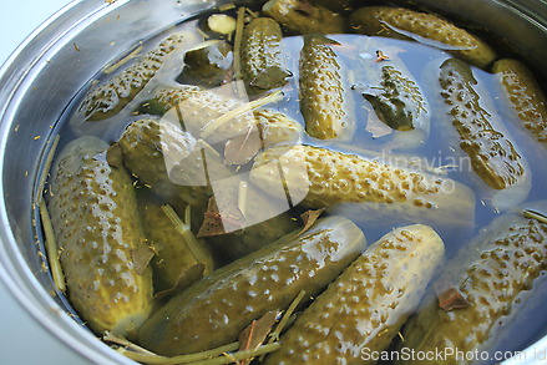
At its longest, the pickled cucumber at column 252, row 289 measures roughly 10.5 cm.
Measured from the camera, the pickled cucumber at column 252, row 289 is 33.3 cm away.
